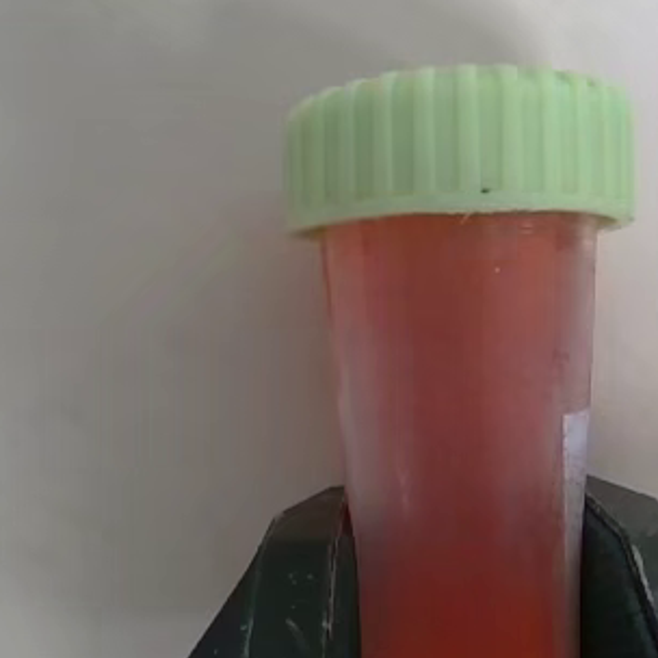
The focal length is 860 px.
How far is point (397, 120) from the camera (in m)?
0.07
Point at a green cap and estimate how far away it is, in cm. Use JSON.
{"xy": [462, 139], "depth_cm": 6.9}
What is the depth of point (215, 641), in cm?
6.9
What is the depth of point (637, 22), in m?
0.10
